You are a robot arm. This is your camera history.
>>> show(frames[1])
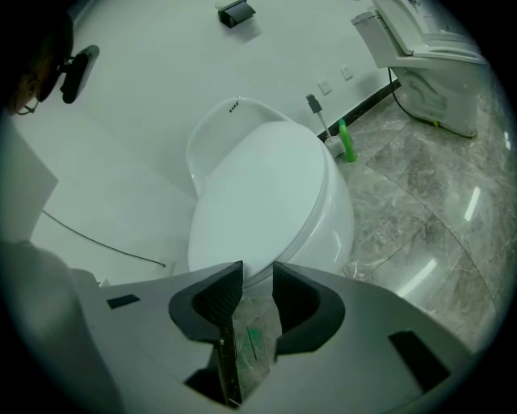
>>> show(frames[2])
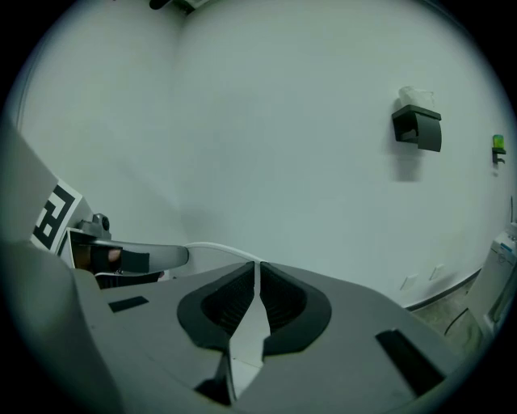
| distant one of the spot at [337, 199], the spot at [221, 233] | spot at [221, 233] |
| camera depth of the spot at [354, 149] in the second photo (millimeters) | 321 |
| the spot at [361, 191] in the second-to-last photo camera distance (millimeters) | 457 |
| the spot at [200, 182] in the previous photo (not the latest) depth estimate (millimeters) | 448 |
